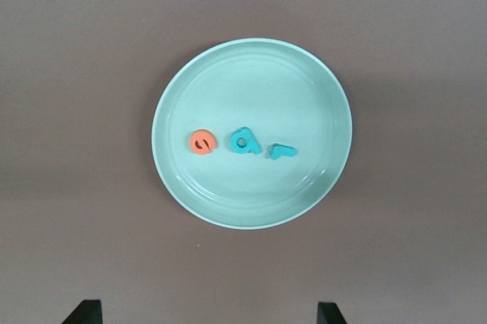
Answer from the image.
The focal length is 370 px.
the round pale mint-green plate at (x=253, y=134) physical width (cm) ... 19.6
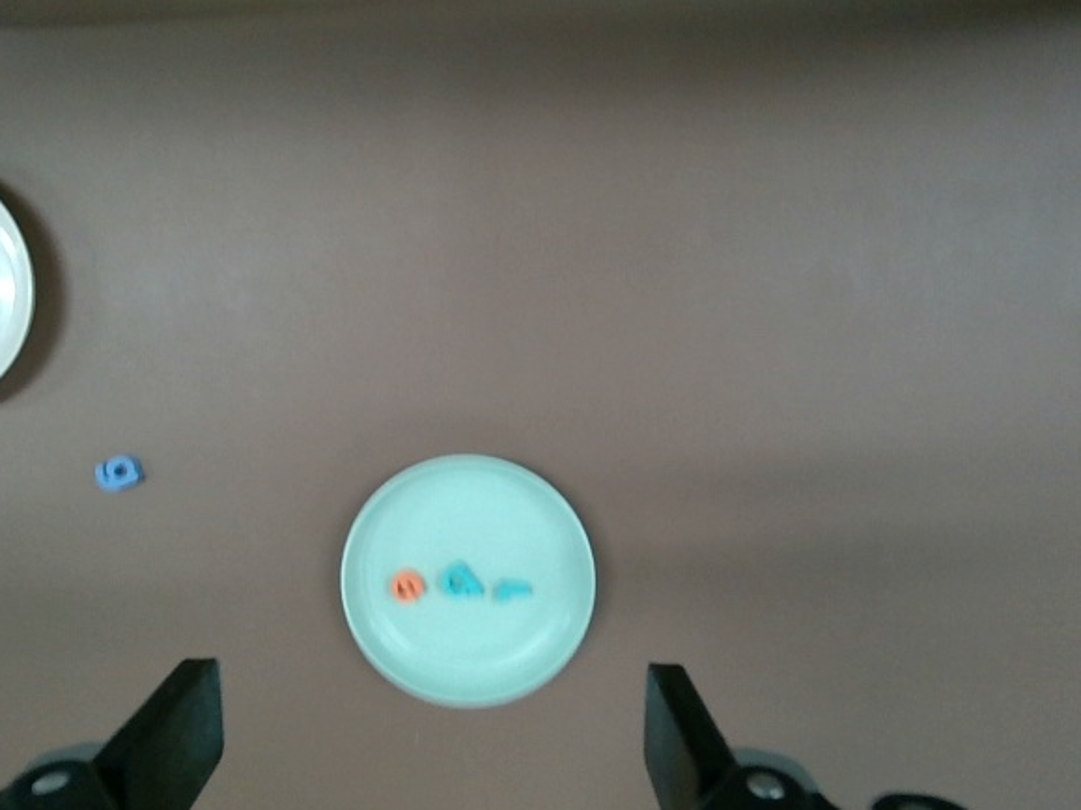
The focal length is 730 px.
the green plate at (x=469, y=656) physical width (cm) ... 20.1
